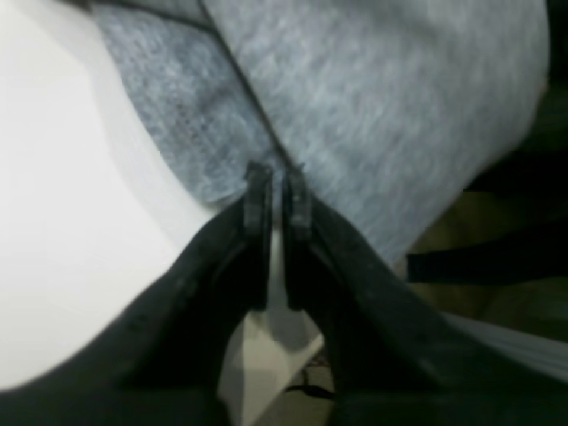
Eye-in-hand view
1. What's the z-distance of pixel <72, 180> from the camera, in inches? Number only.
4.3
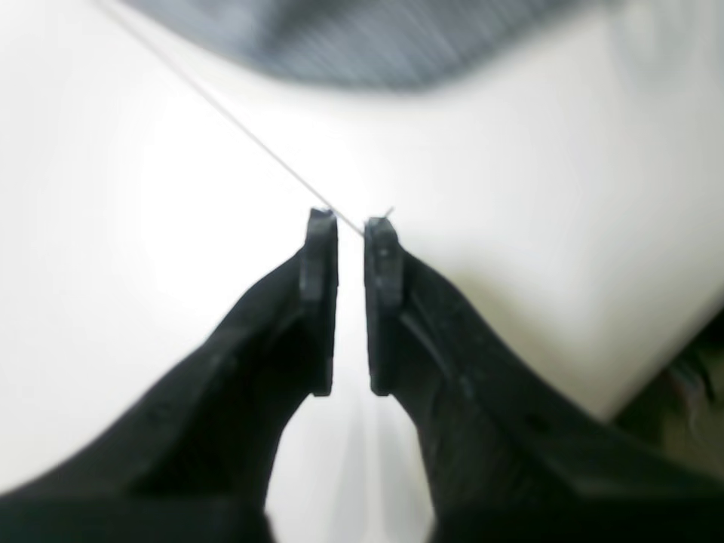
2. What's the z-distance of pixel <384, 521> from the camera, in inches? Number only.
7.4
